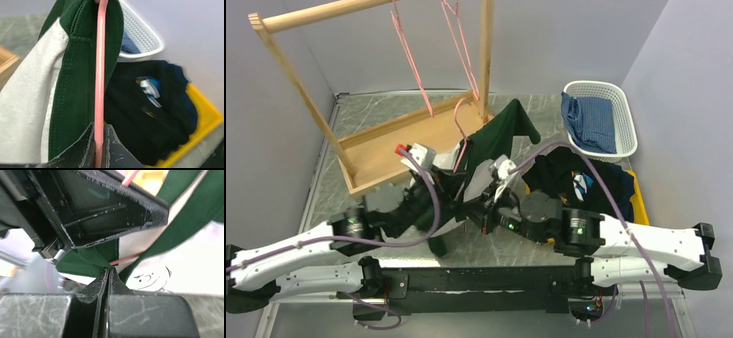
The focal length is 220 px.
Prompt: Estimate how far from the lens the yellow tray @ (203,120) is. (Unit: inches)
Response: approx. 26.8 inches

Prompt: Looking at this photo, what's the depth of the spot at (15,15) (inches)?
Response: approx. 29.1 inches

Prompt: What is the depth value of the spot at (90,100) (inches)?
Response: approx. 6.4 inches

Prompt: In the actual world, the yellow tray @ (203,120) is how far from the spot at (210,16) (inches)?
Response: approx. 12.4 inches

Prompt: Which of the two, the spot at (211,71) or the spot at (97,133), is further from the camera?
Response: the spot at (211,71)

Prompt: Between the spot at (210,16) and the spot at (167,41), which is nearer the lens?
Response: the spot at (210,16)

